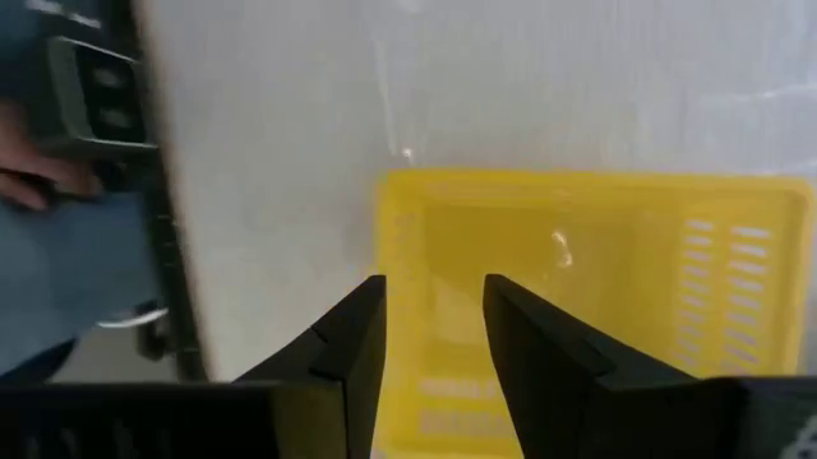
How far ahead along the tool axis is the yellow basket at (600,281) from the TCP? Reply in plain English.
Estimated 0.088 metres.
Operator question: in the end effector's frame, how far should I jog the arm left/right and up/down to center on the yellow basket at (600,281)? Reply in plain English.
It's 0.086 metres right and 0.040 metres down.
